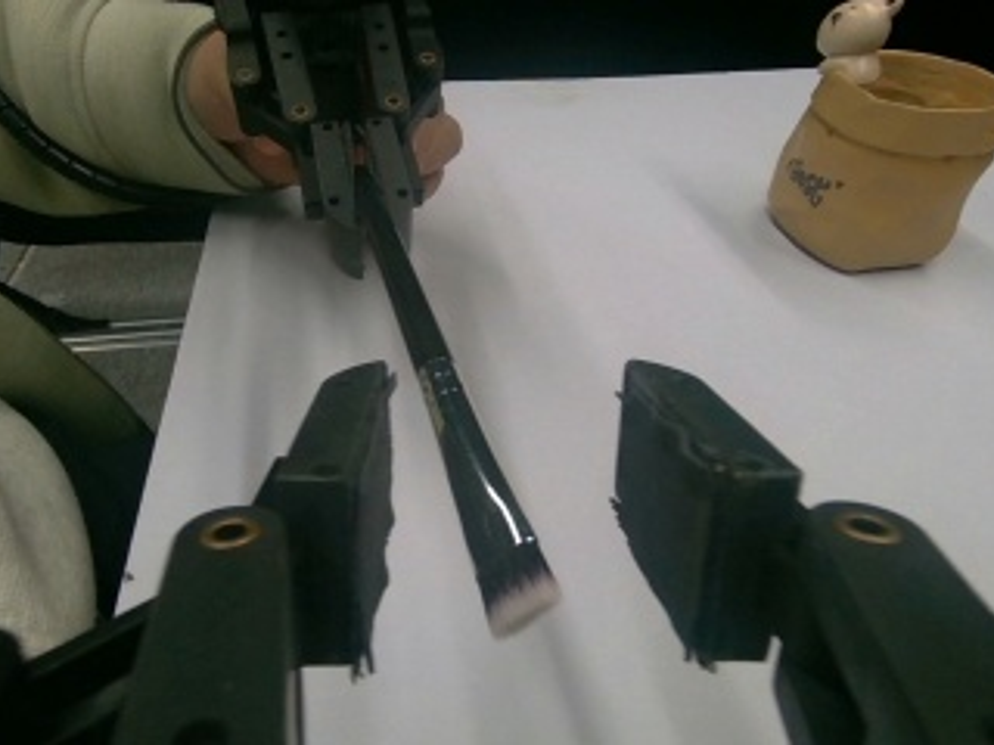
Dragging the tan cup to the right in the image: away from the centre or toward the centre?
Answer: away from the centre
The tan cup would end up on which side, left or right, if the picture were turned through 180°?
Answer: left
